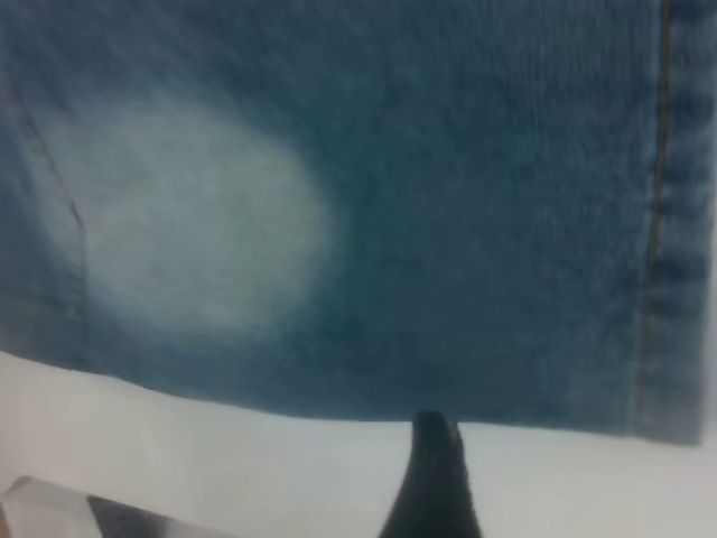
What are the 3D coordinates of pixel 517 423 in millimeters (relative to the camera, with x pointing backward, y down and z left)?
(-233, 51, -56)

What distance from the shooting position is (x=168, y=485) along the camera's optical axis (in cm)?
37.4

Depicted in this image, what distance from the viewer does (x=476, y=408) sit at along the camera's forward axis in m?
0.237

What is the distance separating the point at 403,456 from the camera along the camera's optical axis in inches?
10.60

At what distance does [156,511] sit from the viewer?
15.26 inches

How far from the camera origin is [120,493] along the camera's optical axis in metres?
0.406

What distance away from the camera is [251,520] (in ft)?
1.111

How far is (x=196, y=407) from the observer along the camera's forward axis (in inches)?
13.39

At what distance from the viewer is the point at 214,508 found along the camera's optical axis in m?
0.354

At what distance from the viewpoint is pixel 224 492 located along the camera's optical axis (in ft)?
1.136
